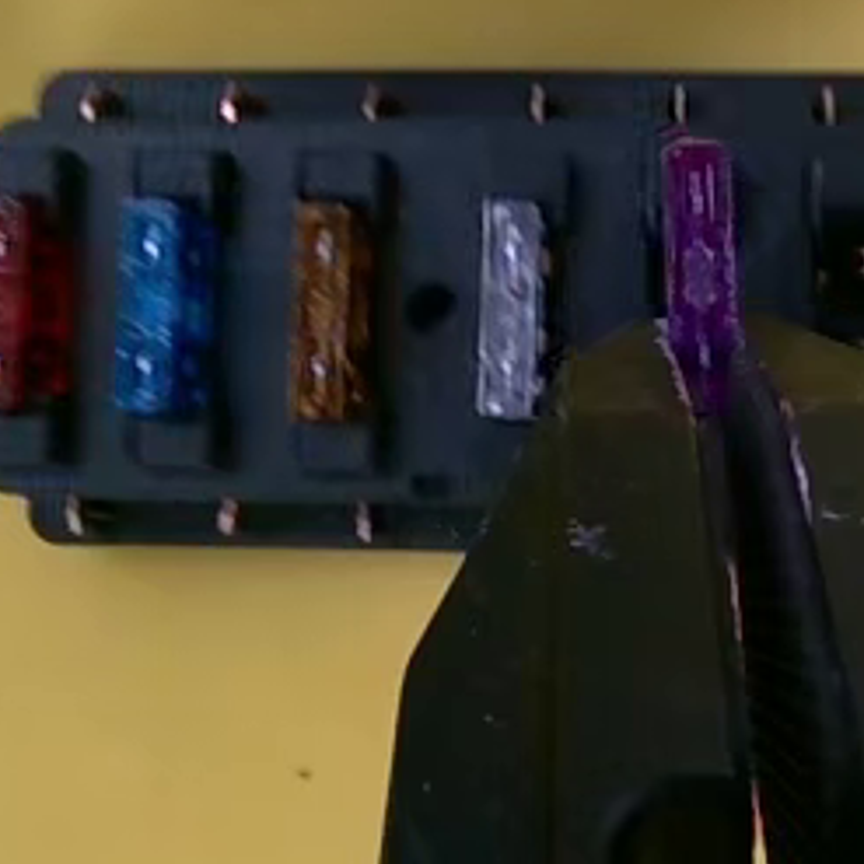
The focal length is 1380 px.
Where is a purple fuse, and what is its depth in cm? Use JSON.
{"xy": [697, 169], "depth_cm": 10.9}
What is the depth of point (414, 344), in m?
0.136
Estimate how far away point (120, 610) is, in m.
0.149
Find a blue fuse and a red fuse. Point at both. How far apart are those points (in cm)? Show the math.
Blue fuse: at (169, 246), depth: about 13.4 cm
Red fuse: at (22, 274), depth: about 13.4 cm
Difference across the image: about 1.5 cm
Depth difference = 13.4 - 13.4 = 0.0 cm
Total distance = sqrt(difference across the image^2 + depth difference^2) = sqrt(1.5^2 + 0.0^2) = 1.5 cm
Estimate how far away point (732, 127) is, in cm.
13.6
